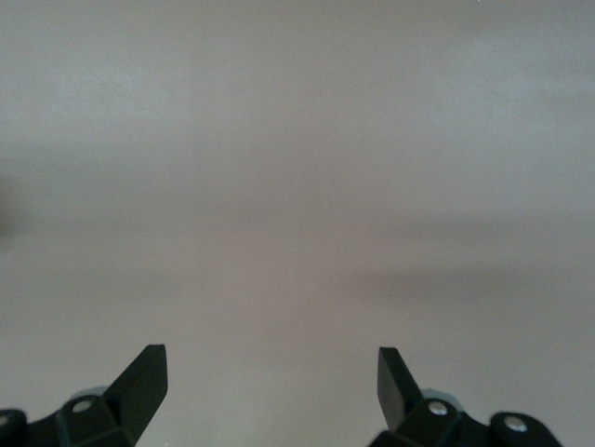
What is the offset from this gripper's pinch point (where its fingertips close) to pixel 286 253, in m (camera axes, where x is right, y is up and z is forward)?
(-0.007, 0.020, 0.337)

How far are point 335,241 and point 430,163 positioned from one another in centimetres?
16.4

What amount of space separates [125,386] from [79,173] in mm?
452

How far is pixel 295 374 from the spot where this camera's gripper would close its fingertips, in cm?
41.3

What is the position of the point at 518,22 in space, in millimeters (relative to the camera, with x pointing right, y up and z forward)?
(268, 248, 437)

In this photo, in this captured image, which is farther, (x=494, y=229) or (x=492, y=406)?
(x=492, y=406)

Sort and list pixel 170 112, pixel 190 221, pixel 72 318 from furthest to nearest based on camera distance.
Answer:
pixel 72 318
pixel 190 221
pixel 170 112

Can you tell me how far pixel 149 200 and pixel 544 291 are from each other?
1.863 feet

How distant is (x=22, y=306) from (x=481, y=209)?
0.668 m

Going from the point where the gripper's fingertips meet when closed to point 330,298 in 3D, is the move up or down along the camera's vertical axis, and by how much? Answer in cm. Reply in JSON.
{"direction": "down", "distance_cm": 4.5}

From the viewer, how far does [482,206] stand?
485 mm

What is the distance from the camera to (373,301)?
514mm

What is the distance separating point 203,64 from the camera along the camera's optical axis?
0.450 metres

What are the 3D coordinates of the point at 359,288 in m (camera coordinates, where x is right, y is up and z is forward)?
(0.084, -0.090, 0.511)

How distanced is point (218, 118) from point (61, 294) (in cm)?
34.4

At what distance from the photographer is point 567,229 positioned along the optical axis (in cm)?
49.0

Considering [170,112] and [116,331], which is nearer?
[170,112]

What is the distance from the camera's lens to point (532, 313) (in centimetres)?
51.5

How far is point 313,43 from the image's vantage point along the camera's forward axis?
1.457 feet

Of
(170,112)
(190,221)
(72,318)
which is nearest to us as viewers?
(170,112)

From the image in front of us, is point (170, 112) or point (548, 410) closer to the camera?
point (170, 112)

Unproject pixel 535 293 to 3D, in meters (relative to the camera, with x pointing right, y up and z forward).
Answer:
(0.336, -0.098, 0.509)

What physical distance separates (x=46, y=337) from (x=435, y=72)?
26.06 inches

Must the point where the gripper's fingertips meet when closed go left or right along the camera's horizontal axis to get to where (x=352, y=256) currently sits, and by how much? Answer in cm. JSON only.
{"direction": "right", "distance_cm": 8.4}

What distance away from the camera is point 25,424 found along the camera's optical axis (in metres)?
0.126

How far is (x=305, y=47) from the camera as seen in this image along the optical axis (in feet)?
1.460

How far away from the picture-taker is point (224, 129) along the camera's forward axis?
1.531ft
